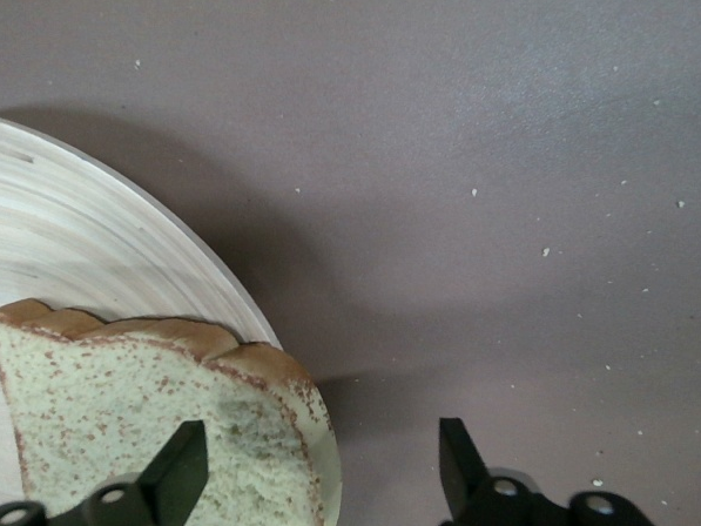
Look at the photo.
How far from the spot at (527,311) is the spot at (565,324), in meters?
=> 0.018 meters
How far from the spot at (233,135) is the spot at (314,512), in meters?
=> 0.151 meters
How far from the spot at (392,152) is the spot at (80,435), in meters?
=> 0.168 meters
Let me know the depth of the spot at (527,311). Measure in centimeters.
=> 20.2 centimeters
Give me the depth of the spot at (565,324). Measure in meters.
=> 0.203 meters
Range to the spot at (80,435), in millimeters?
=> 176 millimeters
